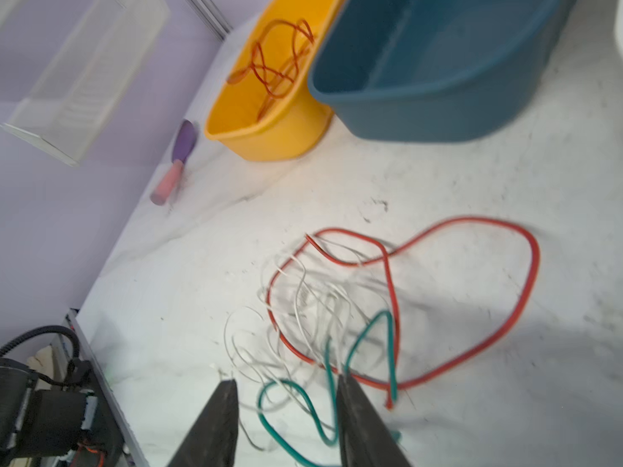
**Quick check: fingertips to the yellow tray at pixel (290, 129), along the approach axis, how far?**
227 millimetres

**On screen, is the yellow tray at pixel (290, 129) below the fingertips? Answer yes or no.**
no

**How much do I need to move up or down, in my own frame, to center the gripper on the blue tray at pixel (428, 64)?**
up by 96 millimetres

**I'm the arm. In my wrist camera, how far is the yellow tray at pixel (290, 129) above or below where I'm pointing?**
up by 44 millimetres

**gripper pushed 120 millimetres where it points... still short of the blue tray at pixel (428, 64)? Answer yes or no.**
yes

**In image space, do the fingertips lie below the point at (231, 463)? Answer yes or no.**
no

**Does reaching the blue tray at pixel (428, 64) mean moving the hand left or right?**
right

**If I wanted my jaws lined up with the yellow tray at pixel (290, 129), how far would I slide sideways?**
right by 10 millimetres

